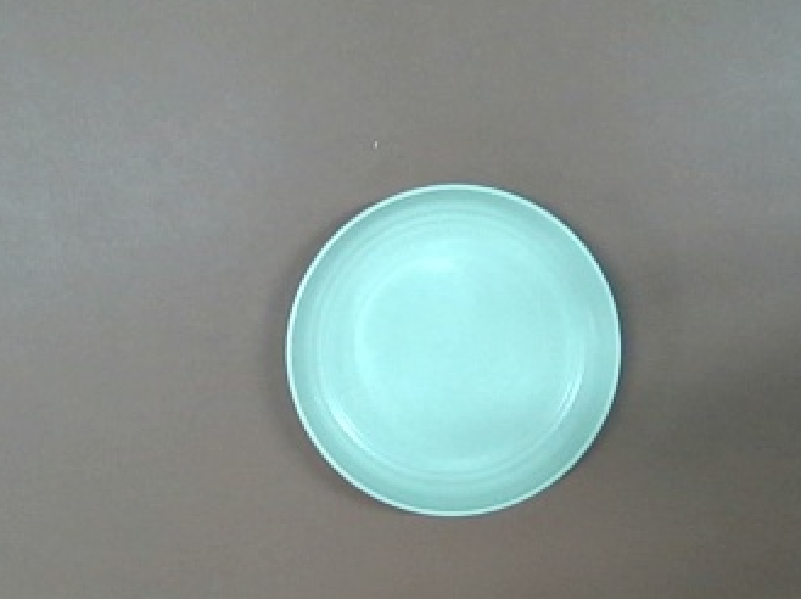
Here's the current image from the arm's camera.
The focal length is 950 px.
I'm wondering whether the pale green button @ column 454, row 322 is less wide than 300 mm.
A. No
B. Yes
B

Tell me the distance from the viewpoint to the pale green button @ column 454, row 322.
A. 2086 mm
B. 1329 mm
C. 539 mm
D. 846 mm
C

